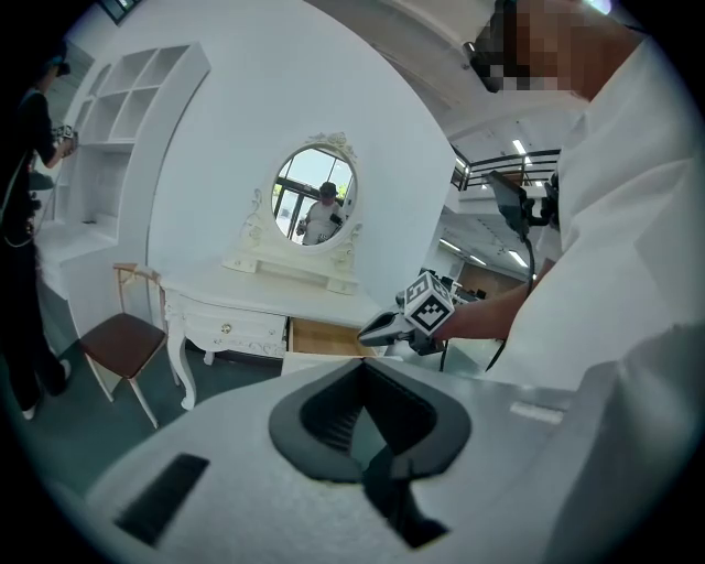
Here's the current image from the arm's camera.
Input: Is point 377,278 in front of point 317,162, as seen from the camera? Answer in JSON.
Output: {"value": false}
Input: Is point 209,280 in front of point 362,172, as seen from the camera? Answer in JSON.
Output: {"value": true}
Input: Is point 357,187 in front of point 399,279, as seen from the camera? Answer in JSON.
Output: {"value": true}
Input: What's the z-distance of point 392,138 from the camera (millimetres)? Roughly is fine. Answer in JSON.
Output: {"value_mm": 870}
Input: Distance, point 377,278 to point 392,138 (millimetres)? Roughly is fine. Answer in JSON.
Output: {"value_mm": 952}
